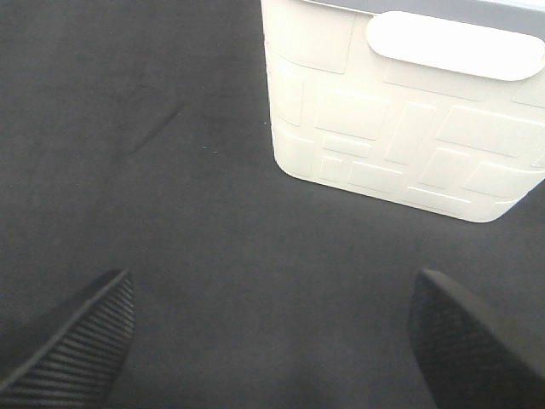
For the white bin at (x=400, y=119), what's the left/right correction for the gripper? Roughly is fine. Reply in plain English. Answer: The left/right displacement of the white bin at (x=400, y=119) relative to the tool tip is 9 centimetres to the right.
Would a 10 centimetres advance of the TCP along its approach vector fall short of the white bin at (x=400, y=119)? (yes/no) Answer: Yes
